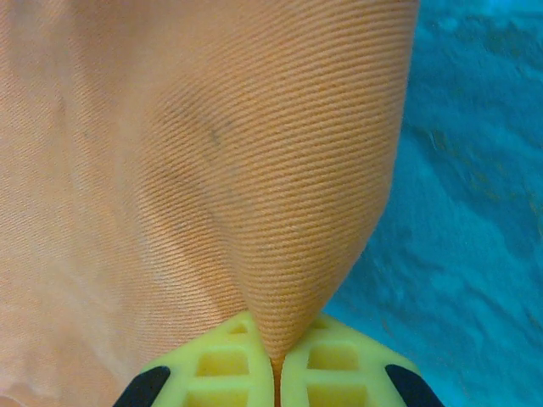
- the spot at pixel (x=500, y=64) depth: 11 inches
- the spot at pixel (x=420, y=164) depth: 11 inches
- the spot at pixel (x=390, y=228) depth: 11 inches
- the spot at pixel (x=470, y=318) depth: 10 inches
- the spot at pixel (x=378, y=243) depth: 12 inches
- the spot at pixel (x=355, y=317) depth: 12 inches
